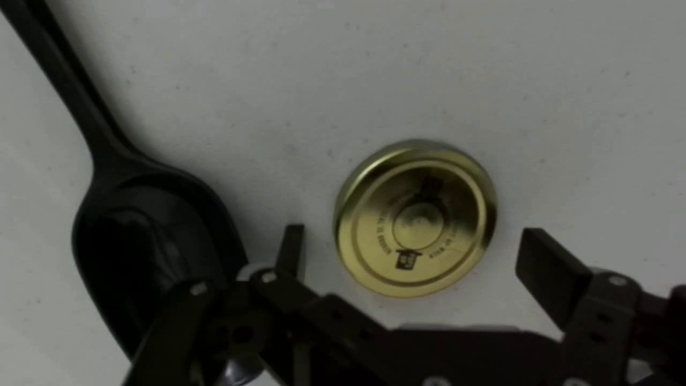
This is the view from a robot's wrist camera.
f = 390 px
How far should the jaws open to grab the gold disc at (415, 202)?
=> roughly 67 mm
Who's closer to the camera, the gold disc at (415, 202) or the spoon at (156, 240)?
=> the spoon
